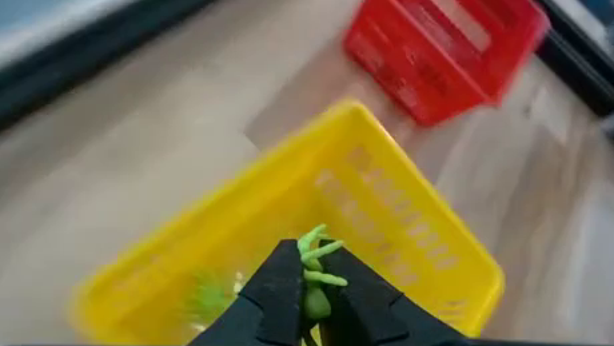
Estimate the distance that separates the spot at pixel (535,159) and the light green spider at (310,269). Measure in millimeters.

342 millimetres

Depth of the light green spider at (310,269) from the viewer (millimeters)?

89 millimetres

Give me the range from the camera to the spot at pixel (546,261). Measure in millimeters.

324 millimetres

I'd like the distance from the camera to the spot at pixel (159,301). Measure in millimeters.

177 millimetres

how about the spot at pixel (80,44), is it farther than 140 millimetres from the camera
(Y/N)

Y

